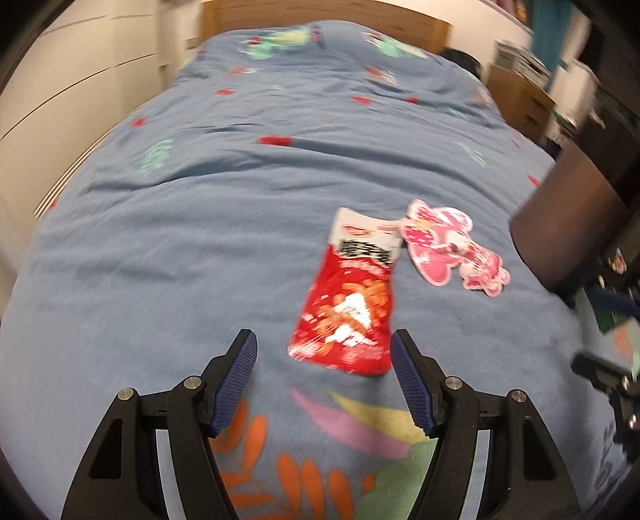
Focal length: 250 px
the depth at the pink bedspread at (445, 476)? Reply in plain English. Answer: There isn't a pink bedspread in this view.
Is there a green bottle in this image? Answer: no
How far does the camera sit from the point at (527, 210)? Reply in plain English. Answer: 23.2 cm.
